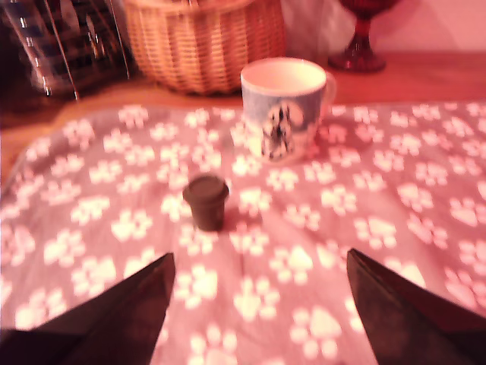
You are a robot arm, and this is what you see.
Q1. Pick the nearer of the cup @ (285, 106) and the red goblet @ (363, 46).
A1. the cup

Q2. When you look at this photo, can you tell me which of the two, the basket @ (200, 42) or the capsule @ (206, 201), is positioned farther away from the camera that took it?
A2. the basket

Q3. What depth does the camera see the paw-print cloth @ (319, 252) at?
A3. 26.6 cm

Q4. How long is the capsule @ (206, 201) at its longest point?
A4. 4.7 cm

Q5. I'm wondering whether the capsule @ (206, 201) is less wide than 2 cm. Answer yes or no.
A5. no

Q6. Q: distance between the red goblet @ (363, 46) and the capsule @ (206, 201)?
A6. 43.1 cm

